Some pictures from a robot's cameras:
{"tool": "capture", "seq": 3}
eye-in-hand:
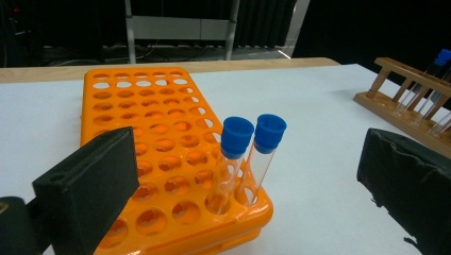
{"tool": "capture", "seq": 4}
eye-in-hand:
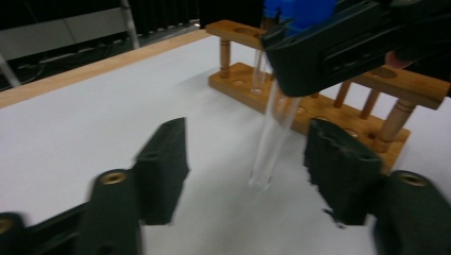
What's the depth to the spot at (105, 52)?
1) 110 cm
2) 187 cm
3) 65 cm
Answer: 2
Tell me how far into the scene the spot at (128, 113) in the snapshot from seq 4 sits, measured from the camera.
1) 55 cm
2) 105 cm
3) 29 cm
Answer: 3
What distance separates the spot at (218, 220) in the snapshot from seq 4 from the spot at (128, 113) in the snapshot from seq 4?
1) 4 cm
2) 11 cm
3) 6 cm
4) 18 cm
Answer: 4
